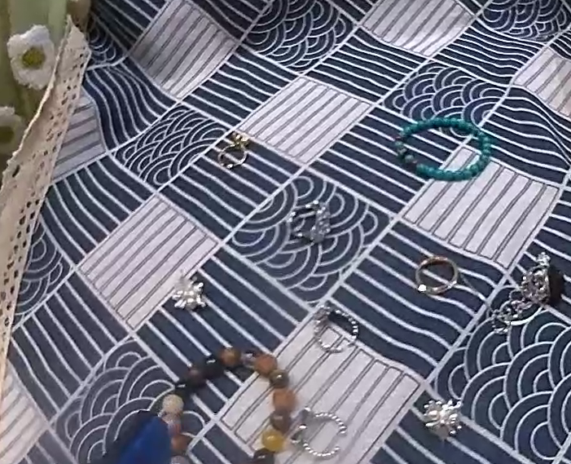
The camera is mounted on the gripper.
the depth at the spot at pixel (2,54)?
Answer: 30.6 cm
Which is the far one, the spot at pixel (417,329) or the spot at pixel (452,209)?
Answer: the spot at pixel (452,209)
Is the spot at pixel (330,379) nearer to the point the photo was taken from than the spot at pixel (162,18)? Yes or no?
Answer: yes
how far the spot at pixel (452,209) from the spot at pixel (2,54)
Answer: 32.7 cm
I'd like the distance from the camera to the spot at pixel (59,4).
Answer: 33.2 cm
